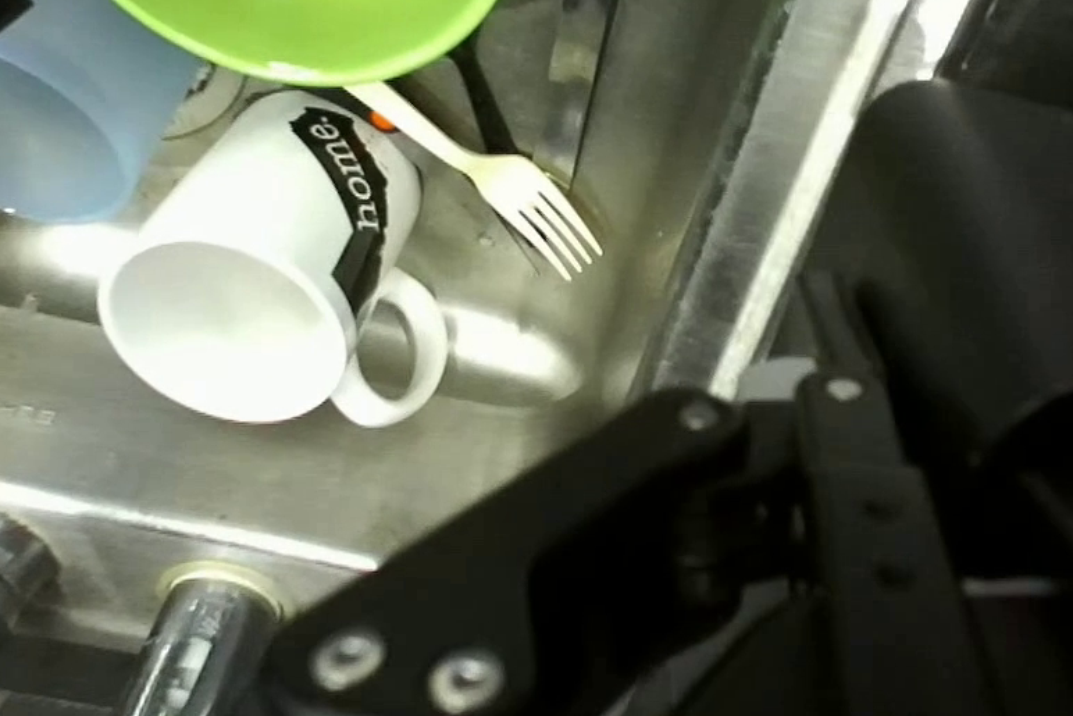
(1) If a robot used the light-blue cup's position as its estimate of where the white mug is, which way would that estimate be off in the image, right or left?
Solution: left
(2) A crop window is centered on the light-blue cup. To re-center it on the white mug, which way should it slide, right or left?
Solution: right
